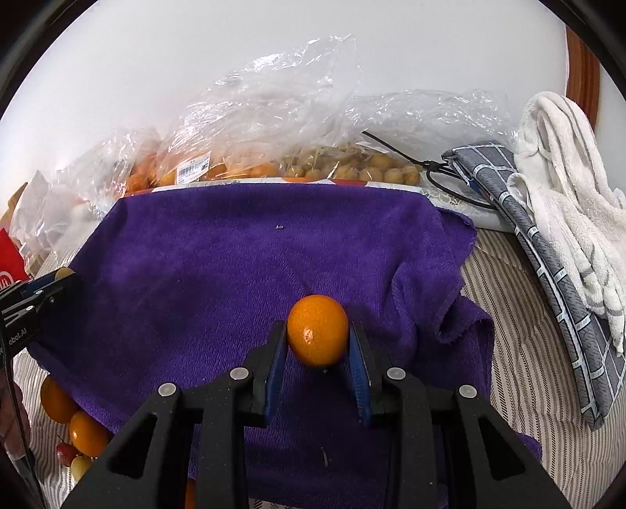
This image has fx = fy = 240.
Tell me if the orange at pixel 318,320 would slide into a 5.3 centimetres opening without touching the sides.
yes

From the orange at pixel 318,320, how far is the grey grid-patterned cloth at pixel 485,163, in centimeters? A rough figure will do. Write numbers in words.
twenty-three centimetres

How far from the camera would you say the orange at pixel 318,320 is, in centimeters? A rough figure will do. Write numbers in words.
eleven centimetres

